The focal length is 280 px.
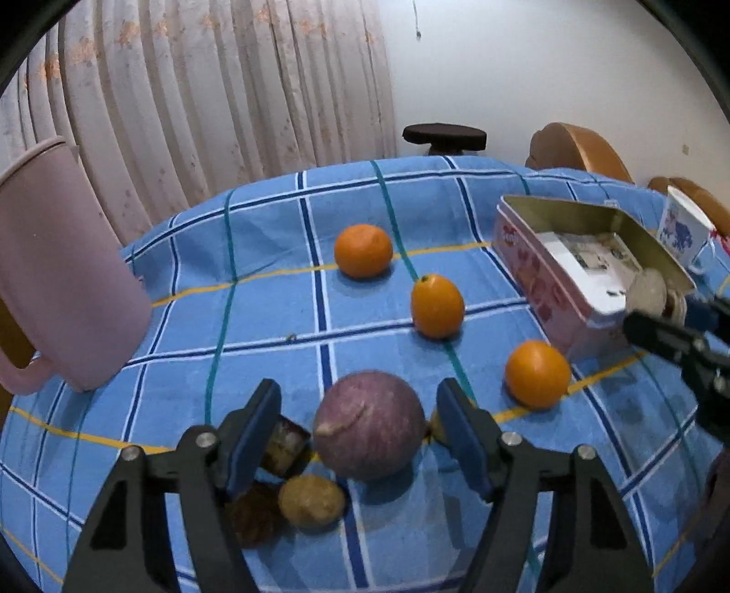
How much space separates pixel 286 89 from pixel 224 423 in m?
1.390

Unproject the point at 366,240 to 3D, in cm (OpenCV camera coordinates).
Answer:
(0.7, -5.5, 20.9)

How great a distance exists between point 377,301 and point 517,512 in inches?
6.71

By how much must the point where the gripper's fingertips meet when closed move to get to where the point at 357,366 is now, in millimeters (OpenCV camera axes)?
(0, -2, 35)

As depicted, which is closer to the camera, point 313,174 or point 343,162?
point 313,174

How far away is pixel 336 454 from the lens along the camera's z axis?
0.095 meters

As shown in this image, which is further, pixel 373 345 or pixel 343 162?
pixel 343 162

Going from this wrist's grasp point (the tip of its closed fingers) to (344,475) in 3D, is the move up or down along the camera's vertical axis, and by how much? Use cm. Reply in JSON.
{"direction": "down", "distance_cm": 3.2}

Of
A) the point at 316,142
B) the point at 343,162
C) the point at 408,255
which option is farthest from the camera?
the point at 343,162

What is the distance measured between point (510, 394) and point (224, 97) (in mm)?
1164

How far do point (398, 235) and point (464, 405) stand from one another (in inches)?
7.36

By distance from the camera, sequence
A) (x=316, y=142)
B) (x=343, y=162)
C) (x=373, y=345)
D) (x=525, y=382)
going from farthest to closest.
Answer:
(x=343, y=162)
(x=316, y=142)
(x=373, y=345)
(x=525, y=382)

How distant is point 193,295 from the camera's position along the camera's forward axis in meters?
0.236

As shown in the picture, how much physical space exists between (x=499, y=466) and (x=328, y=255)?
215 mm

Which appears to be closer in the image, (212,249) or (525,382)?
(525,382)

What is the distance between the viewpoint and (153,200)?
666 millimetres

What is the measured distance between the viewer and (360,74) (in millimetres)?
1357

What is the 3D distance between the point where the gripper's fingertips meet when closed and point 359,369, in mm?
34

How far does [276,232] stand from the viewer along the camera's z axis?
0.803 ft

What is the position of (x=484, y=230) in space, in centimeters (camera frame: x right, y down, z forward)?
(12.6, -8.1, 24.7)

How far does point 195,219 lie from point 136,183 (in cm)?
66.8

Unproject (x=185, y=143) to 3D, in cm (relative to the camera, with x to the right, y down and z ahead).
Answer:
(-58.6, -57.6, 68.7)

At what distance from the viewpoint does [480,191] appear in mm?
241

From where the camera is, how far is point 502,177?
239 mm

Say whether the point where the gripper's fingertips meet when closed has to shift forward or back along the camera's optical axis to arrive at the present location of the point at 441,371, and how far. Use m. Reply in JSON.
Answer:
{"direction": "forward", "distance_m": 0.026}

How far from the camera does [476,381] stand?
5.83 inches

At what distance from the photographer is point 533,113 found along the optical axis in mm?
1471
